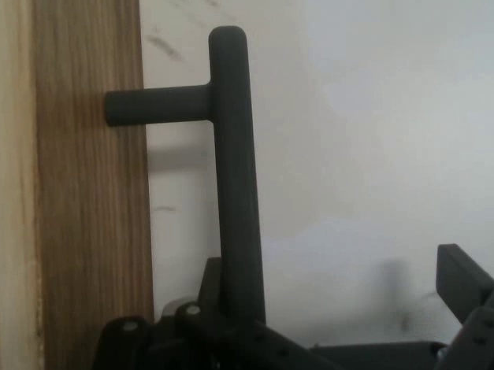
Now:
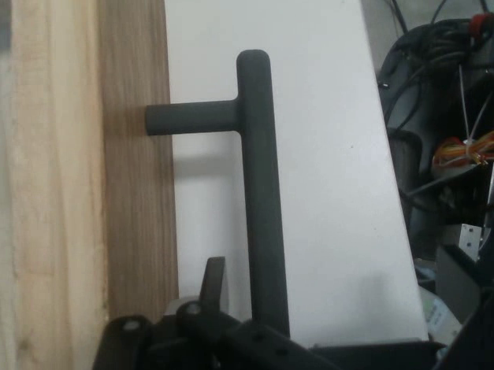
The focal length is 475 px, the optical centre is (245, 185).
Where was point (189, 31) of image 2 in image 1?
out of view
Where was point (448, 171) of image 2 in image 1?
out of view
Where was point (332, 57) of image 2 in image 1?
out of view
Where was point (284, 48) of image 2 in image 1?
out of view
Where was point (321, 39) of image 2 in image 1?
out of view
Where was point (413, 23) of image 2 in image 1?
out of view
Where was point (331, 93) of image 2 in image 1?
out of view
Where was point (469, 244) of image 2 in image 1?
out of view
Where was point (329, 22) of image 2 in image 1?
out of view
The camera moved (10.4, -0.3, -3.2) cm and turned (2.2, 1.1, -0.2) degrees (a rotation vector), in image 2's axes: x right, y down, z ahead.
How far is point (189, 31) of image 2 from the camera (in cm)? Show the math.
Match in image 1: out of view, so can't triangulate
Depth ≈ 28.3 cm
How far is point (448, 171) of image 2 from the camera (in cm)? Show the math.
Match in image 1: out of view, so can't triangulate
Depth ≈ 60.9 cm
